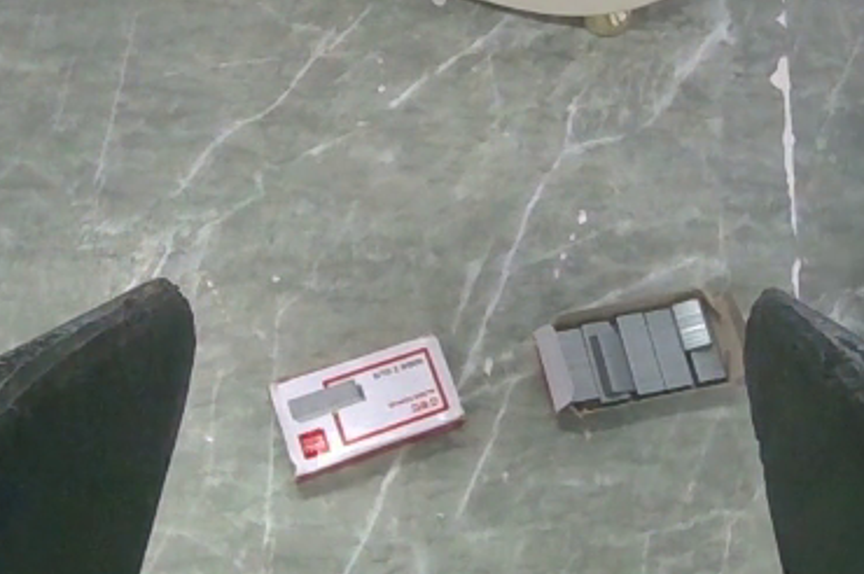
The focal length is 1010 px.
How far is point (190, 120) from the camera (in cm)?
45.1
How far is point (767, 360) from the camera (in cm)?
13.8
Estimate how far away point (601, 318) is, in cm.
43.1
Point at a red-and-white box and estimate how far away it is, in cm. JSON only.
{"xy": [367, 402], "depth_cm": 39.0}
